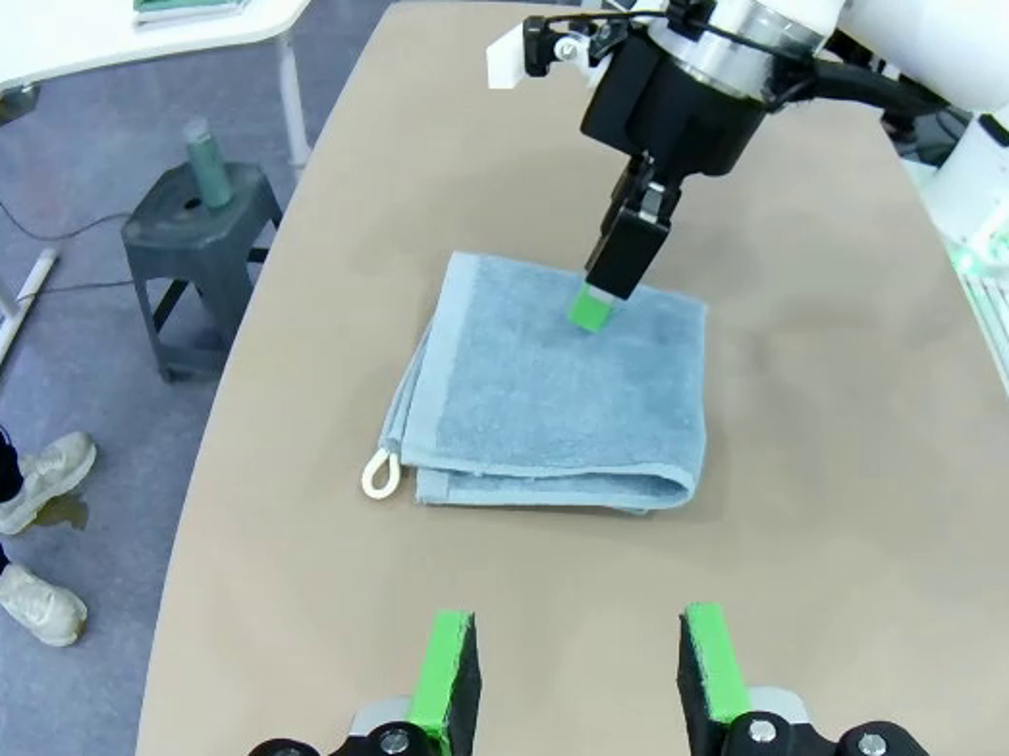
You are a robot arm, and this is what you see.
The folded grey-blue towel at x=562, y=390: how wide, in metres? Approximately 0.197 metres.
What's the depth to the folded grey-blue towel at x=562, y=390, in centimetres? I'd estimate 44.9 centimetres.
